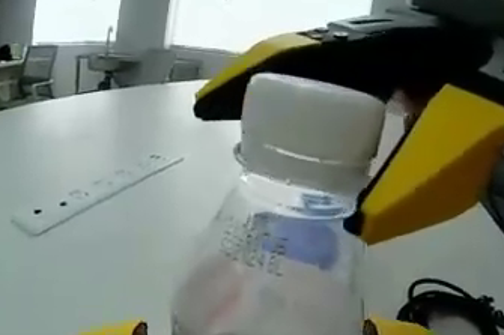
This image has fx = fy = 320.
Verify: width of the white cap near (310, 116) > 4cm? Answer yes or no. No
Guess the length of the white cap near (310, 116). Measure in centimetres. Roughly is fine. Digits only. 3
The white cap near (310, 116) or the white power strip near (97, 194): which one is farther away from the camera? white power strip
